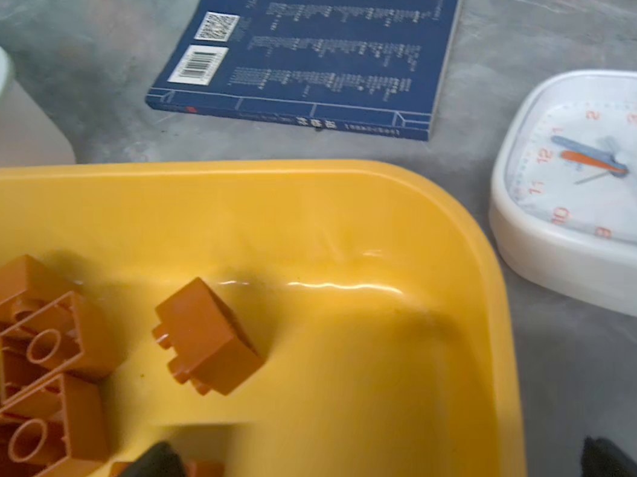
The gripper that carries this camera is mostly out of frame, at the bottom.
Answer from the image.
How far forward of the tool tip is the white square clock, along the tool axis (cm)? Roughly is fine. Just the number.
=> 8
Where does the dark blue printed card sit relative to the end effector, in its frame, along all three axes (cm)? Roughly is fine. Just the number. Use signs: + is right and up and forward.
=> (-4, 7, 23)
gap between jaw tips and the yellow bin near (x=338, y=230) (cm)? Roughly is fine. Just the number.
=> 8
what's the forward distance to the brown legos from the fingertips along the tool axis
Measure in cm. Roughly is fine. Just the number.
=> 5
